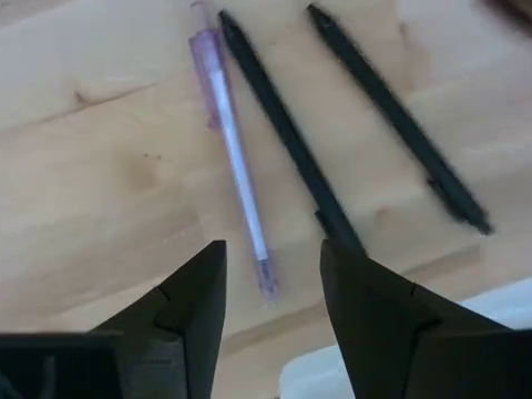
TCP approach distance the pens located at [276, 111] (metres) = 0.08
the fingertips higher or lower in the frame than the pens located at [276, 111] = lower
